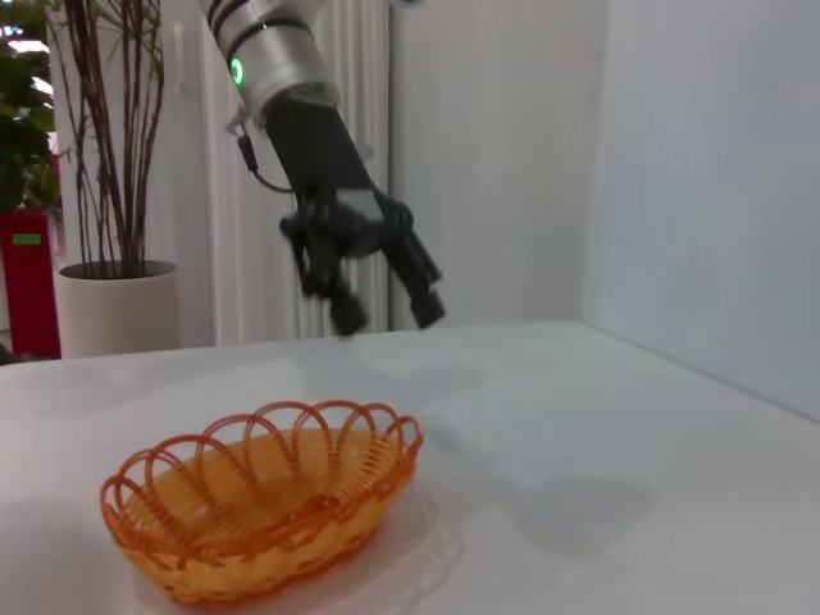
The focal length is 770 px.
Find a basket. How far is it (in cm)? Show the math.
Position in the image: (259, 509)
Edge pixels: (122, 553), (422, 438)
Span in pixels = √((422 − 122)² + (553 − 438)²) = 321 px
True span ≈ 16.2 cm
Distance = focal length × true span ÷ span in pixels = 770 × 16.2 ÷ 321 = 38.9 cm
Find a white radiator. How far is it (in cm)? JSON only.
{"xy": [245, 218], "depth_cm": 177.7}
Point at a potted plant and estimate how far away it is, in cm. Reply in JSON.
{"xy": [108, 194], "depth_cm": 198.2}
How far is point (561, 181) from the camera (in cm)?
115.0
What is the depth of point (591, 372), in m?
0.66
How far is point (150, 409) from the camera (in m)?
0.56
